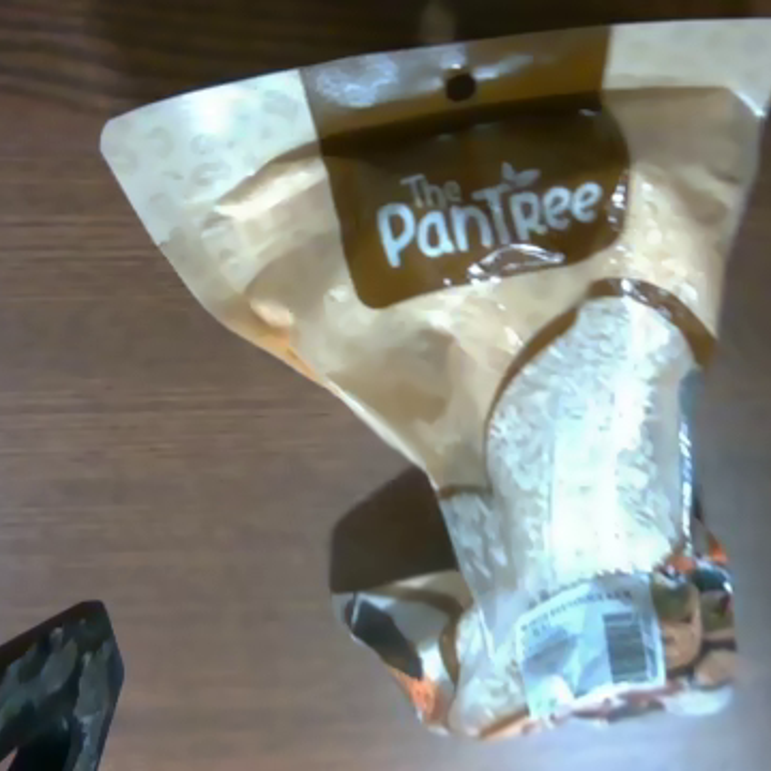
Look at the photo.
Judging by eye, the pantree pouch at pixel x=512, y=407 is seventeen centimetres from the camera.
